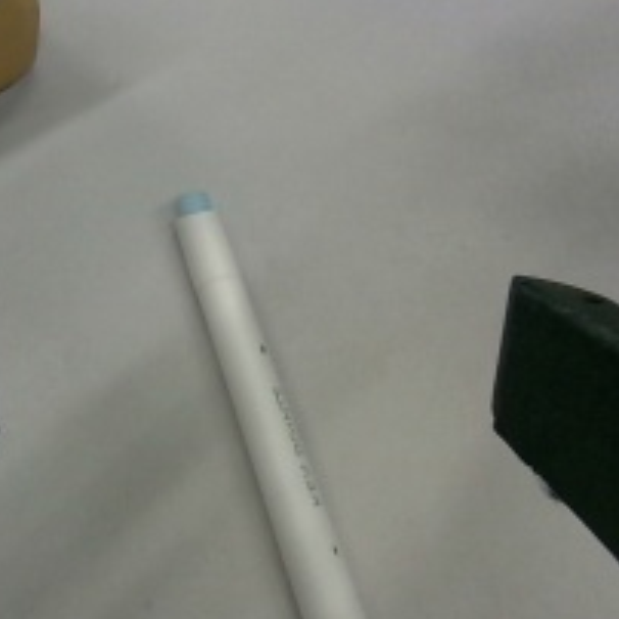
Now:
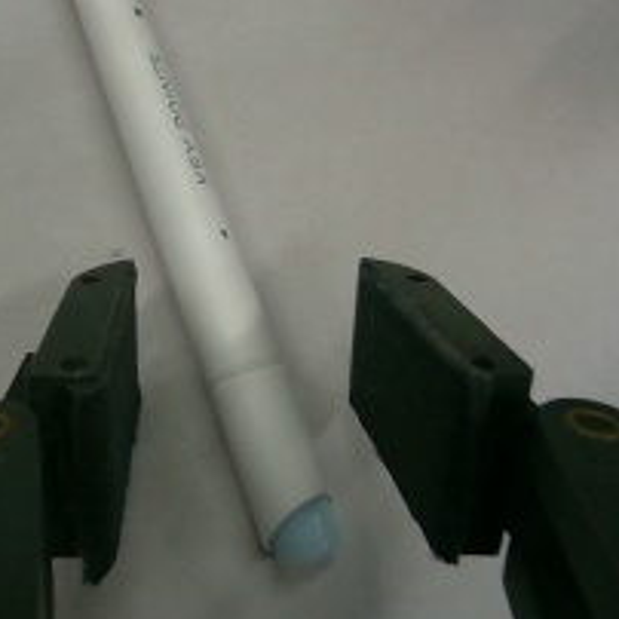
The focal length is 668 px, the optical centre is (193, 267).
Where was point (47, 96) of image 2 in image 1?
[186, 407]
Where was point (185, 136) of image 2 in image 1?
[302, 462]
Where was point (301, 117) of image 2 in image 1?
[385, 427]
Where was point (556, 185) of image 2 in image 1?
hidden
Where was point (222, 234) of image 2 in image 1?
[333, 552]
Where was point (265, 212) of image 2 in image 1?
[359, 516]
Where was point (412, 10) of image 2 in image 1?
[469, 326]
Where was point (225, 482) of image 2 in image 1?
out of view
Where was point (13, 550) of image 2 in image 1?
on the gripper
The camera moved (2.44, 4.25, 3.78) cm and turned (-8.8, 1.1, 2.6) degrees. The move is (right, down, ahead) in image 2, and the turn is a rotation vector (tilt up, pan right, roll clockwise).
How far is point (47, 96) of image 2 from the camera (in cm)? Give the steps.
In image 1: (186, 407)
Lens distortion: small
Without the rotation = (186, 407) rotated by (8.8, -1.1, -2.6) degrees = (177, 303)
Parallax in y = 303 - 96 = 207 px
Pixels from centre = 303 - 267 = 36 px
Depth = (focal length × move down - pixels from centre × move ahead) / parallax = (668 × 4.25 - 36 × 3.78) / 207 = (2839 - 136.08) / 207 = 2702.92 / 207 = 13.1 cm
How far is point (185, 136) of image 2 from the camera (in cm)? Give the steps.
In image 1: (302, 462)
Lens distortion: small
Without the rotation = (302, 462) rotated by (8.8, -1.1, -2.6) degrees = (292, 350)
Parallax in y = 350 - 136 = 214 px
Pixels from centre = 350 - 267 = 83 px
Depth = (focal length × move down - pixels from centre × move ahead) / parallax = (668 × 4.25 - 83 × 3.78) / 214 = (2839 - 313.74) / 214 = 2525.26 / 214 = 11.8 cm
